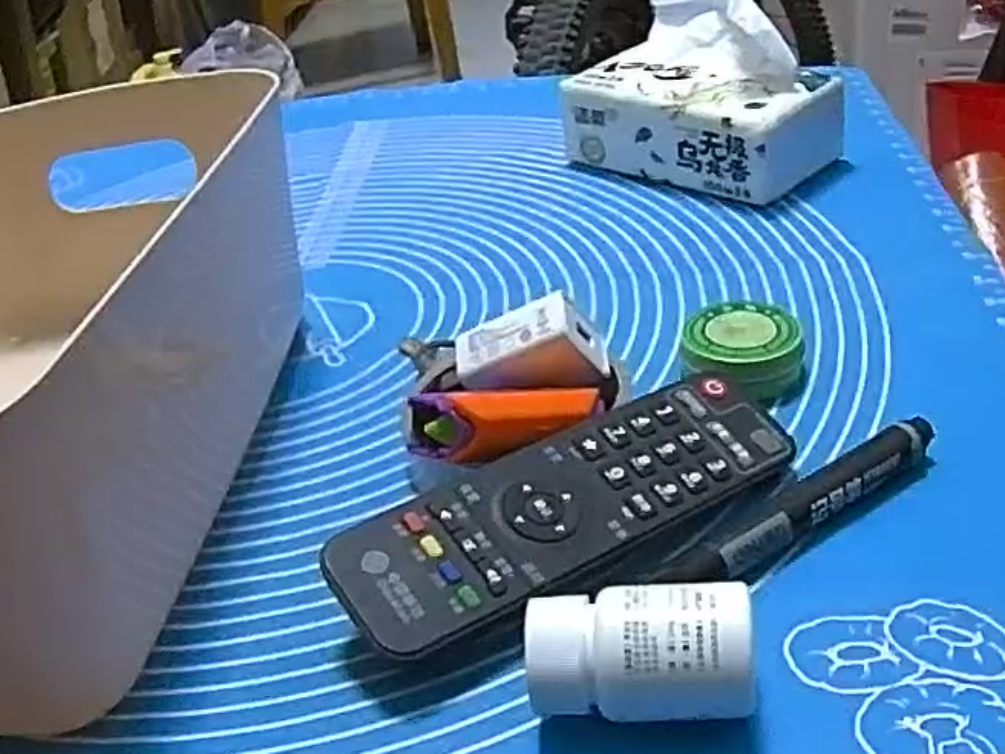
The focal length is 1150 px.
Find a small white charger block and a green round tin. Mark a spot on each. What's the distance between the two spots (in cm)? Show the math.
Small white charger block: pixel (524, 345), depth ≈ 40.3 cm
Green round tin: pixel (743, 348), depth ≈ 43.2 cm
Offset in the image plane ≈ 8.1 cm
Depth offset = 43.2 - 40.3 = 2.9 cm
Distance = sqrt(offset in the image plane^2 + depth offset^2) = sqrt(8.1^2 + 2.9^2) = 8.6 cm
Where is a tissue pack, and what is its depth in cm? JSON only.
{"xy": [702, 131], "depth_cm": 56.2}
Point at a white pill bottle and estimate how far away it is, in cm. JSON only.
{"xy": [641, 652], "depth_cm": 29.6}
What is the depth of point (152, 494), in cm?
32.6
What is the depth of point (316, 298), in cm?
52.7
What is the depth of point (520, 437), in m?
0.38
